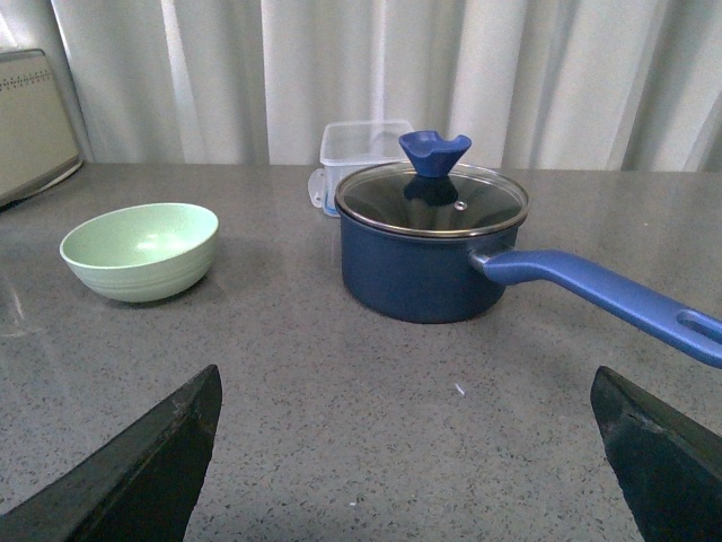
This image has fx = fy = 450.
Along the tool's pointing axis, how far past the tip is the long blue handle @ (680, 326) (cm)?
11.2
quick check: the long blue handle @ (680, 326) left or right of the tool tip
right
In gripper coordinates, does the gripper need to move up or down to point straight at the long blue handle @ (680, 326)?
down
